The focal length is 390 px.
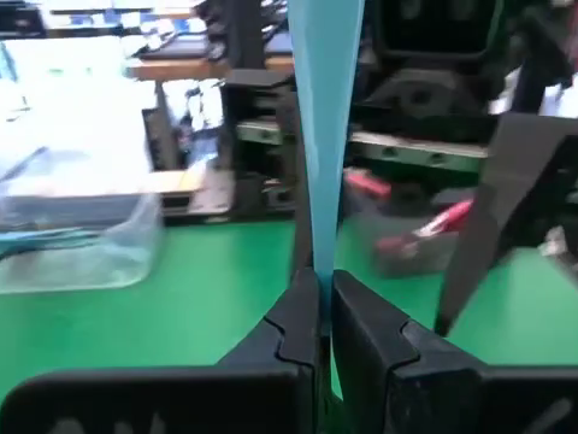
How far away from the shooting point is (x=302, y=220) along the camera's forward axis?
13.6cm

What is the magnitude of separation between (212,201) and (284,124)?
410 millimetres

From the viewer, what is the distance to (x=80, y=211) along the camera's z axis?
0.548 m

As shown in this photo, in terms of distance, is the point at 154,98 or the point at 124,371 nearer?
the point at 124,371

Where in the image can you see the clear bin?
(58, 242)

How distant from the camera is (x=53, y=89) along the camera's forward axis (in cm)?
371.7

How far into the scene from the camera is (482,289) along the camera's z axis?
1.377 feet

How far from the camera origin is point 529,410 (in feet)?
0.117

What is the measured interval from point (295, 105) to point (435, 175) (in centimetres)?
7.0

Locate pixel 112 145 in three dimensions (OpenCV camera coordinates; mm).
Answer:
(-1408, -572, 3102)

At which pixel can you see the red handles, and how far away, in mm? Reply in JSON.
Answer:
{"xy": [430, 223], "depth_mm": 455}

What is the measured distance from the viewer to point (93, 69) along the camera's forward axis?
142.76 inches

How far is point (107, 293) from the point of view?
424 mm

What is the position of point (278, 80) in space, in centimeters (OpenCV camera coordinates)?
(-0.5, -6.3, 18.0)

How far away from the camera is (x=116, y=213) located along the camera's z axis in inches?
22.03

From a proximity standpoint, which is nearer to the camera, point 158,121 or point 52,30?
point 158,121

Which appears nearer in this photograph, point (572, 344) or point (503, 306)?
point (572, 344)

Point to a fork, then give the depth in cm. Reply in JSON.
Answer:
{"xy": [324, 134], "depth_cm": 8.7}

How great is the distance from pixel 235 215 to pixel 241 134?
0.356 metres

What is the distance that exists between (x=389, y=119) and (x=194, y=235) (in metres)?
0.396
